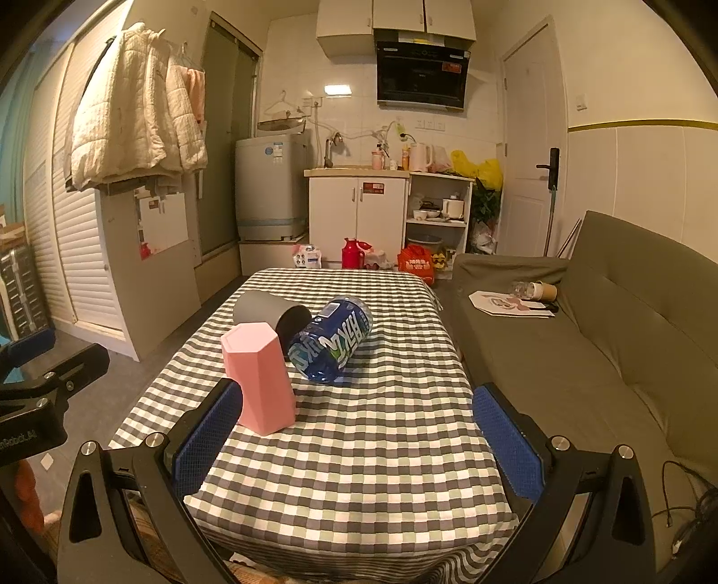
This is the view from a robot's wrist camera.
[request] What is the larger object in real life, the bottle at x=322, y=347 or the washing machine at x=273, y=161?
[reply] the washing machine
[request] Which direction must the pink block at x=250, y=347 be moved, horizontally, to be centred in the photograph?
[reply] right
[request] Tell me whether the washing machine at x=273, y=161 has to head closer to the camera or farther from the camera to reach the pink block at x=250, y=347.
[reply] closer
